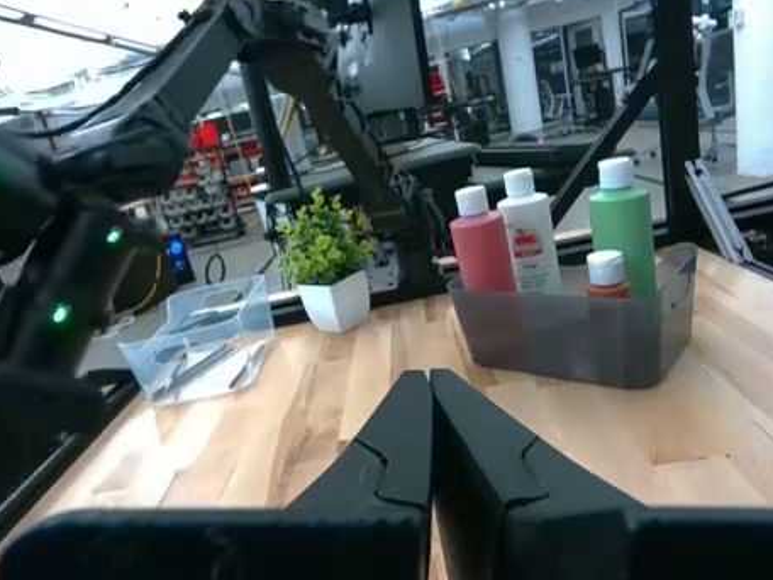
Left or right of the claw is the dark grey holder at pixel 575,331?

Right, as far as I can tell.

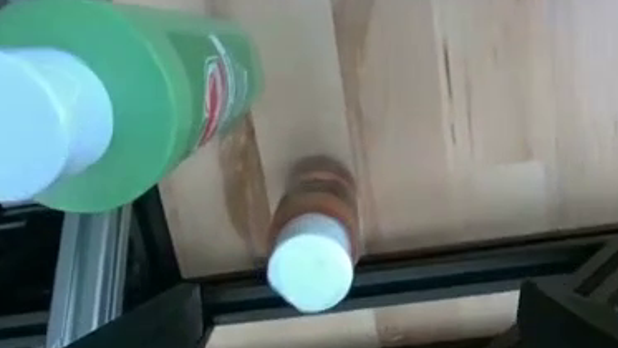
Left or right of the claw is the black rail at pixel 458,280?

Right, as far as I can tell.

